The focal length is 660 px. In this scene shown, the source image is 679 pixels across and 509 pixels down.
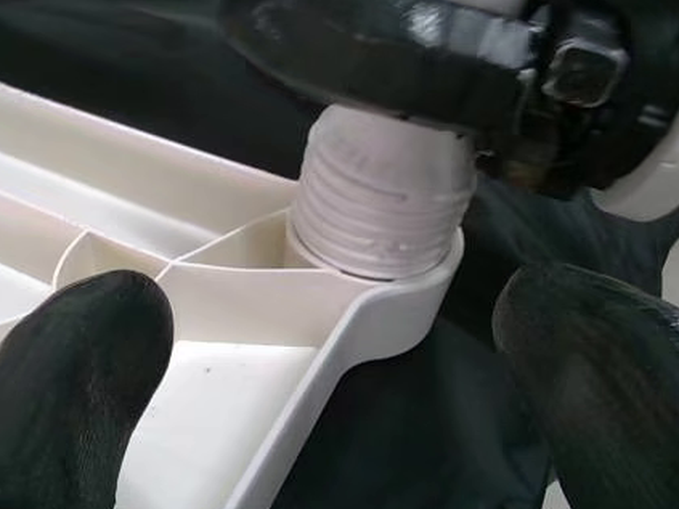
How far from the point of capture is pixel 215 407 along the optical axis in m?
0.169

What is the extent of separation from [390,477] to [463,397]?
4.0cm

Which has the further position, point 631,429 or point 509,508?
point 509,508

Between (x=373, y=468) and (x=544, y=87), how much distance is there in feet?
0.399

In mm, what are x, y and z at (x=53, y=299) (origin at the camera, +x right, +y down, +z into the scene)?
(-36, 6, 80)

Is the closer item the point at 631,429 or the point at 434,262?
the point at 631,429

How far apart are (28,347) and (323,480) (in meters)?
0.136

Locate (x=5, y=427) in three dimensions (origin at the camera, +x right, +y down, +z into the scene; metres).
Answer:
(-0.031, 0.016, 0.057)

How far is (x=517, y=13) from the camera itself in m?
0.128

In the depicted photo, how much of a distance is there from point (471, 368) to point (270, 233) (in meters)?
0.084

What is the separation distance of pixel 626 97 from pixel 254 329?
0.109 meters

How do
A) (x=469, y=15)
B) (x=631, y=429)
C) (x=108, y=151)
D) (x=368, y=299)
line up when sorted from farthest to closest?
(x=108, y=151), (x=368, y=299), (x=469, y=15), (x=631, y=429)

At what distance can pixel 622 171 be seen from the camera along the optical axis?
5.49 inches

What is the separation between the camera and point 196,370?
0.176 meters

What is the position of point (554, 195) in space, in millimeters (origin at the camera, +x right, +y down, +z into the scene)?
(49, -14, 156)

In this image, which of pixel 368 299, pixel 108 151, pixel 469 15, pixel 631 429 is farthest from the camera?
pixel 108 151

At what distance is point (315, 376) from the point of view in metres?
0.161

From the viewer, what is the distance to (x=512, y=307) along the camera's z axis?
0.098 m

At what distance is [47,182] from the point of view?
0.236 metres

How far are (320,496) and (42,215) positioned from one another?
4.67 inches

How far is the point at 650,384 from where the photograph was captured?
0.231 feet

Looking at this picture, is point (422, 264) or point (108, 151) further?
point (108, 151)

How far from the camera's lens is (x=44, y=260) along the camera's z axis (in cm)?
19.5
